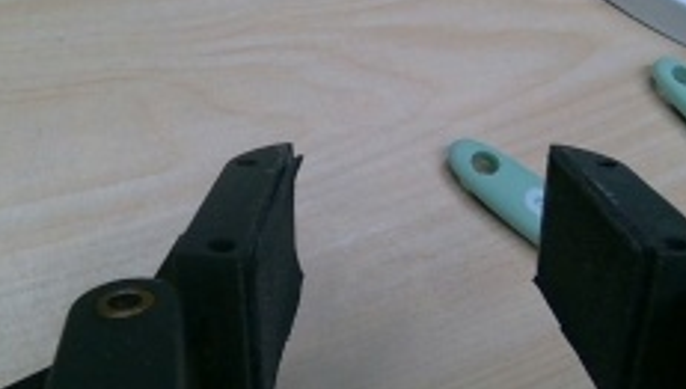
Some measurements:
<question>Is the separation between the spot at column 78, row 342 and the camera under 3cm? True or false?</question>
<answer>false</answer>
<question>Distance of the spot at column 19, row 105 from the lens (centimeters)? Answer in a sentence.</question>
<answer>It's about 15.3cm away.</answer>
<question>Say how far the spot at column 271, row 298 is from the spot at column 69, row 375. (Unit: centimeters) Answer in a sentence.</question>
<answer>My estimate is 3.1cm.</answer>
